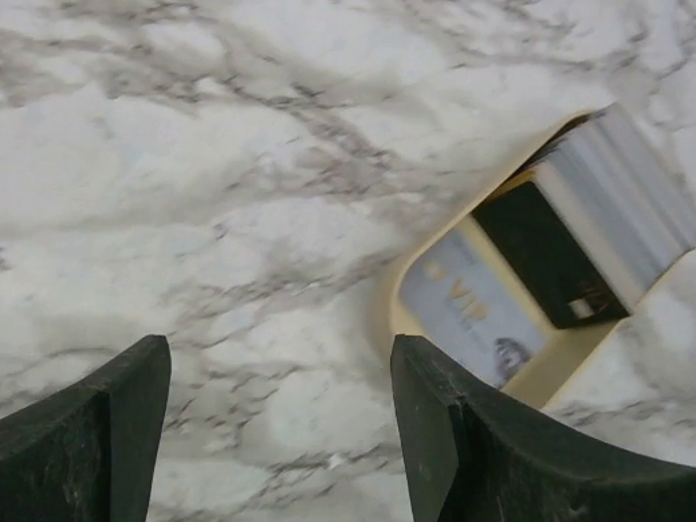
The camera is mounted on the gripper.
3D distance between the point at (164, 55) and the tan stand seen at (569, 352) ... 27 centimetres
Euclidean distance the point at (303, 506) to the credit cards seen at (602, 211) ... 21 centimetres
point-to-point distance the point at (588, 14)–the point at (449, 326) ... 23 centimetres
depth of the point at (297, 501) ... 29 centimetres
the point at (588, 14) camera depth ... 39 centimetres
the credit cards seen at (602, 211) depth estimate ... 30 centimetres
range the point at (297, 501) to the point at (563, 234) ... 19 centimetres
estimated depth of the tan stand seen at (569, 352) ... 32 centimetres
